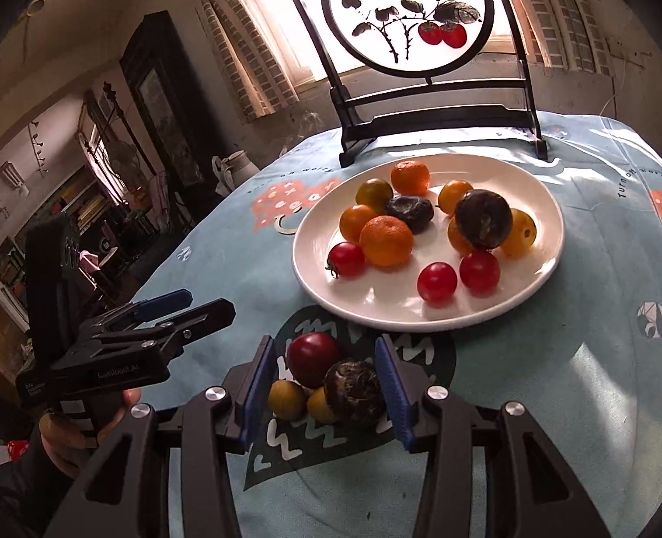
### How far does the spot at 416,316 sit from the spot at 172,120, in mm?
About 1755 mm

### Is the spot at 339,54 less than 350 mm away from where the picture was taken?
No

### what depth is the spot at 330,151 at
Answer in mm.
About 556 mm

### Say the depth of the spot at 153,219. Answer in mm.
About 2430 mm

### What is the distance between the camera and the spot at 150,211, in mm?
About 2343 mm

